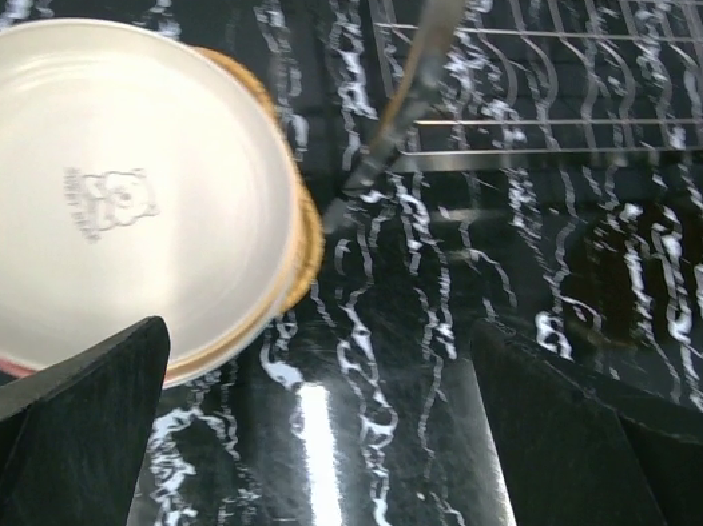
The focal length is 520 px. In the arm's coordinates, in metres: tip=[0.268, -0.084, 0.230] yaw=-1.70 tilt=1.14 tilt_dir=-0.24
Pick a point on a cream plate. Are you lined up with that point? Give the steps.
Cream plate: pixel (96, 183)
Going straight down, the gripper lands at: (251, 372)
Gap right in the picture ≈ -0.097 m
Gap up in the picture ≈ 0.096 m
Picture right, in the arm's axes = (cos(yaw), sin(yaw)) = (cos(-1.70), sin(-1.70)) = (-0.129, -0.992)
Picture up, in the arm's axes = (-sin(yaw), cos(yaw)) = (0.992, -0.129)
Move = gap right × picture right + gap up × picture up = -0.097 × (-0.129, -0.992) + 0.096 × (0.992, -0.129) = (0.108, 0.084) m
New position = tip + move = (0.268, -0.084) + (0.108, 0.084) = (0.376, 0.000) m
Distance to move = √(0.108² + 0.084²) = 0.137 m
Lined up (within 0.02 m)? 0.137 ≥ 0.02, so no
